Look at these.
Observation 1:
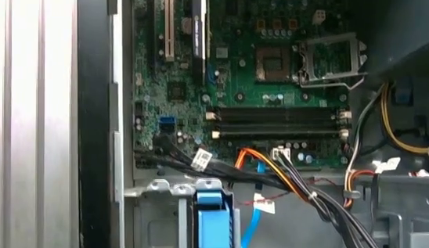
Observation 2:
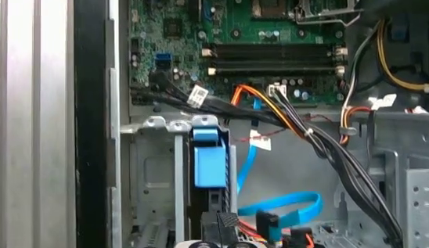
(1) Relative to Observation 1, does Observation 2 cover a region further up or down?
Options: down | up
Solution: down
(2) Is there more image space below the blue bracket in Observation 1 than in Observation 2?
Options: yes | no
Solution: no
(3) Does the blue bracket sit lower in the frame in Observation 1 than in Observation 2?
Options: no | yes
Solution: yes
